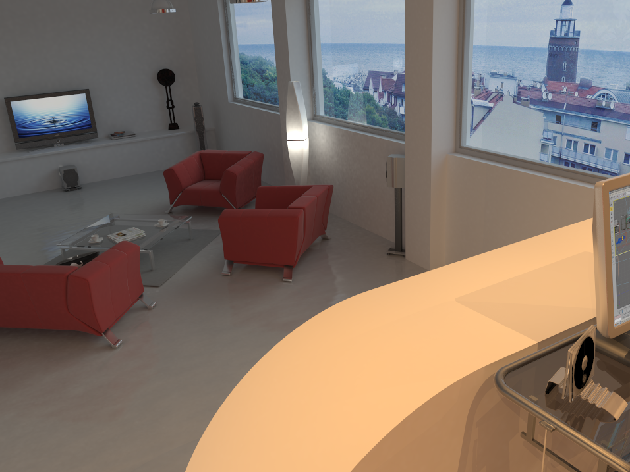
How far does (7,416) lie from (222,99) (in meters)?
7.40

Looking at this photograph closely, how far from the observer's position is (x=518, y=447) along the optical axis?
1.58m

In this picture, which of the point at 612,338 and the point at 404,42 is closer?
the point at 612,338

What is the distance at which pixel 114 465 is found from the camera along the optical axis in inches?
143

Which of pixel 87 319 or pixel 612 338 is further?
pixel 87 319

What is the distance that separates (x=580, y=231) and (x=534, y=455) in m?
0.91

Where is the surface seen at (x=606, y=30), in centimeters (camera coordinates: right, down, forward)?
(208, -147, 418)

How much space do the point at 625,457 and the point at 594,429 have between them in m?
0.08

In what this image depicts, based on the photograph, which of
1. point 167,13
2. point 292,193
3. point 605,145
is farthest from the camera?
point 167,13

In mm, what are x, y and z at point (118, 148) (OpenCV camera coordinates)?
(-3512, -1570, 10456)

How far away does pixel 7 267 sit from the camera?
15.9ft

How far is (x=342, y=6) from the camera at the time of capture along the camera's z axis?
690cm

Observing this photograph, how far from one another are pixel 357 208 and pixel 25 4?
6738mm

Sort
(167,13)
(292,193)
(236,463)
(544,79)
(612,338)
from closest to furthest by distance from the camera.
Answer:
(612,338) → (236,463) → (544,79) → (292,193) → (167,13)

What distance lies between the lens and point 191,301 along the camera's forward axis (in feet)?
18.8

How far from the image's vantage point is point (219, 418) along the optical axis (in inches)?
64.2

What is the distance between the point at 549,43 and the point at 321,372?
4.04 metres

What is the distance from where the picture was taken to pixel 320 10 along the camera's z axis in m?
7.32

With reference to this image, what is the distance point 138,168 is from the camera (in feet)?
35.2

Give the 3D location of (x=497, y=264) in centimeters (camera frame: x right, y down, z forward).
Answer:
(60, 9, 194)

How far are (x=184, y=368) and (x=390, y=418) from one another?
356cm

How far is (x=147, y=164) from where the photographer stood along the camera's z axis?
10795 millimetres
